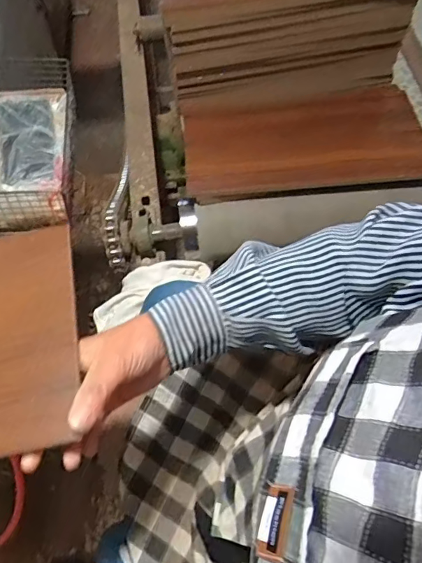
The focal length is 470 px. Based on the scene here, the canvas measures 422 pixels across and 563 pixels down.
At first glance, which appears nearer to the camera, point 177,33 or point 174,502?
point 174,502

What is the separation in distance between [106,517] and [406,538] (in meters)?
1.09

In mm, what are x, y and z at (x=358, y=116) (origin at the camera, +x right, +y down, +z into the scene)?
(249, -281, 793)

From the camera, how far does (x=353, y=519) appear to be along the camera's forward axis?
0.860 ft

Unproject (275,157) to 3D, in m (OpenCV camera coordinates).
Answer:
(0.103, -0.199, 0.750)

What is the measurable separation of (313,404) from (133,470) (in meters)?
0.39

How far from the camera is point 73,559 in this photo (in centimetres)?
113.7

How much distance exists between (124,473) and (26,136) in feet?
1.65

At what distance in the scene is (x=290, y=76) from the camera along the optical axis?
833mm

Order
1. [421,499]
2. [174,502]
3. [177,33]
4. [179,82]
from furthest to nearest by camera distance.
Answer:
[179,82] > [177,33] > [174,502] > [421,499]

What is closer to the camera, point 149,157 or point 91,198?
point 149,157

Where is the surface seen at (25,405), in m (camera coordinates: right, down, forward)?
(-0.143, 0.094, 0.367)

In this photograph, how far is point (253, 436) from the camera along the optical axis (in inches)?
22.12

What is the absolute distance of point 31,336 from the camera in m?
0.39

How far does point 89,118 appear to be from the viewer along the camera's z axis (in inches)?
73.02

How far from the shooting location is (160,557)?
614 millimetres

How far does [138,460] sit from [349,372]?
0.43 m

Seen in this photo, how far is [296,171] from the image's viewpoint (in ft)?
2.42

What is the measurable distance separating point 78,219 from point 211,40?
0.95 metres

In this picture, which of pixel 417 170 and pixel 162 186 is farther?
pixel 162 186

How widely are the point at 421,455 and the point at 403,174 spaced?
576 mm

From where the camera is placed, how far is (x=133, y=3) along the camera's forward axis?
3.674 feet

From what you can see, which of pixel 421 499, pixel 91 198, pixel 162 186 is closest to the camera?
pixel 421 499
